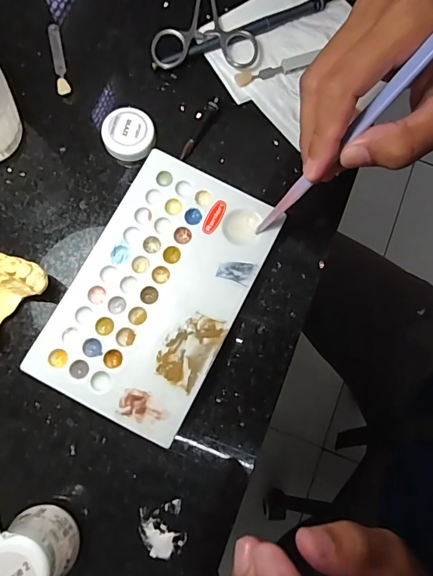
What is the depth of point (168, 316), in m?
0.243
